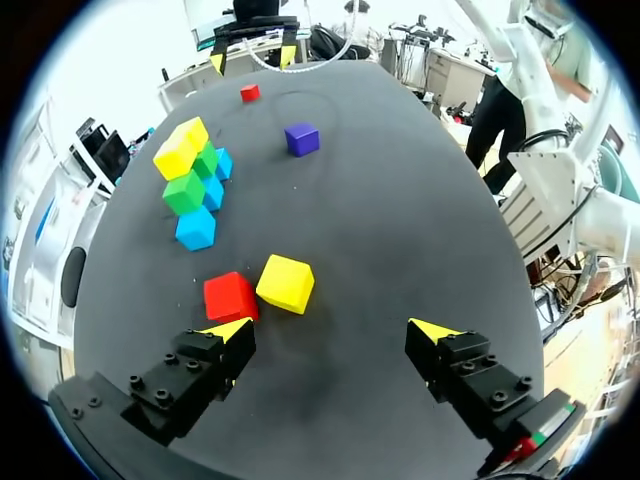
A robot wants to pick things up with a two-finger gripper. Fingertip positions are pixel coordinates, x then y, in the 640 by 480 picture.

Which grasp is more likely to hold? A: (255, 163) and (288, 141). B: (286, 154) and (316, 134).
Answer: B

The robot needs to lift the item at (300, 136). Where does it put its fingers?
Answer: [[283, 152], [320, 136]]

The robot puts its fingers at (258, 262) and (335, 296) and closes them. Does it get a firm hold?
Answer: Yes

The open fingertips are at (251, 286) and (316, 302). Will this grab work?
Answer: No

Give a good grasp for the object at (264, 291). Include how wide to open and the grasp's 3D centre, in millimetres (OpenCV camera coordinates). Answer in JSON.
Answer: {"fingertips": [[278, 333], [303, 249]], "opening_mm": 72, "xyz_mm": [-30, 35, 159]}

